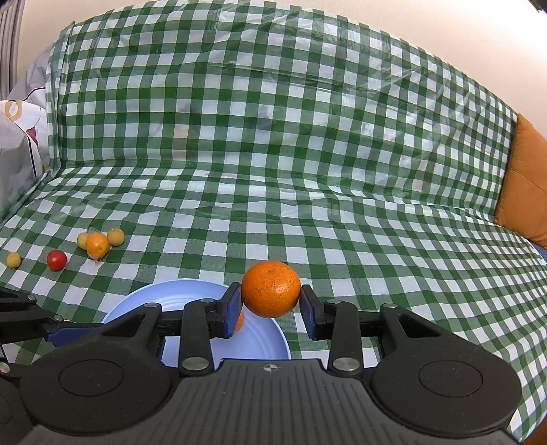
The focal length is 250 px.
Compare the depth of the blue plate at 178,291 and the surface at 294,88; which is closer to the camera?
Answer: the blue plate at 178,291
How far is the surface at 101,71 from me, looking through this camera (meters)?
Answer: about 0.417 meters
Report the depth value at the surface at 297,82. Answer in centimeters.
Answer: about 49.9 centimeters
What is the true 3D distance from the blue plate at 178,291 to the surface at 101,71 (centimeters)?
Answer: about 55.0 centimeters
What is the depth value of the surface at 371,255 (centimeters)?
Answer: about 41.2 centimeters
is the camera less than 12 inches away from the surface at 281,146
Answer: nope
